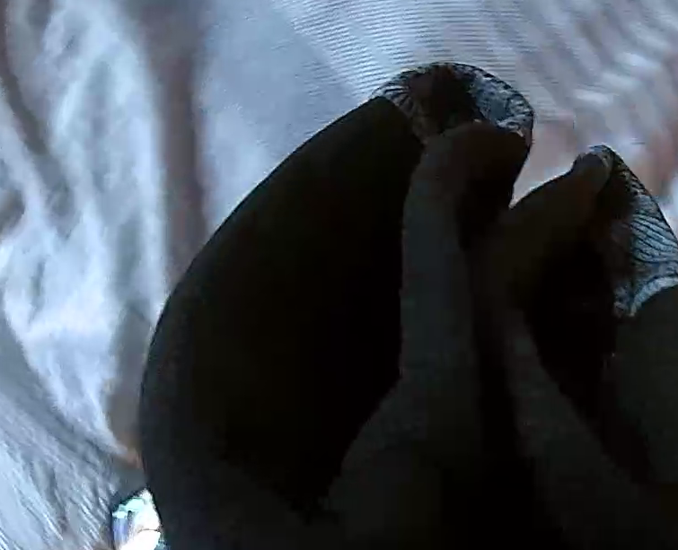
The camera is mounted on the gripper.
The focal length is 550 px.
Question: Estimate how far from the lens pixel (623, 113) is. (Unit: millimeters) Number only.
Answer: 204

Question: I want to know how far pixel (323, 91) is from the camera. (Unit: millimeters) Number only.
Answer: 245

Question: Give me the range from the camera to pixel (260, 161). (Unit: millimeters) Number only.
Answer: 266

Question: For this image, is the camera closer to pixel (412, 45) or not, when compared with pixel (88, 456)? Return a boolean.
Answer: true

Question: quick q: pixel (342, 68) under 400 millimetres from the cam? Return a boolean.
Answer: true

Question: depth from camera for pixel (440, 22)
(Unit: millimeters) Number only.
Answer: 216

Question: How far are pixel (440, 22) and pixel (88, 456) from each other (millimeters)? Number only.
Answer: 429

